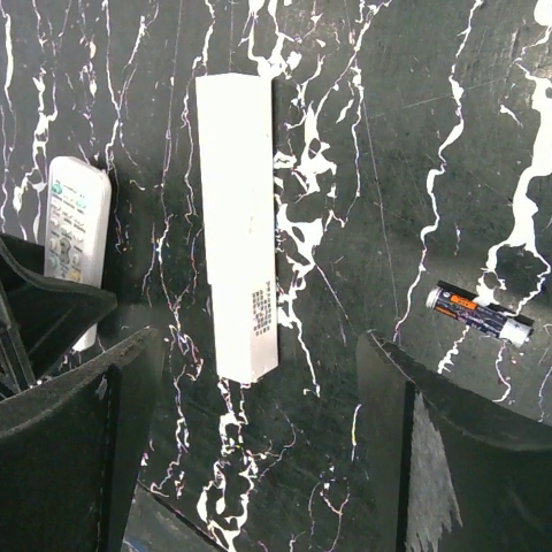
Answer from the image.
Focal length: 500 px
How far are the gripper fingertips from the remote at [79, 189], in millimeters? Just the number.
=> 213
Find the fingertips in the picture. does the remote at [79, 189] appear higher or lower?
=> higher
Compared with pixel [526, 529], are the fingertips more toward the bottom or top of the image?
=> top
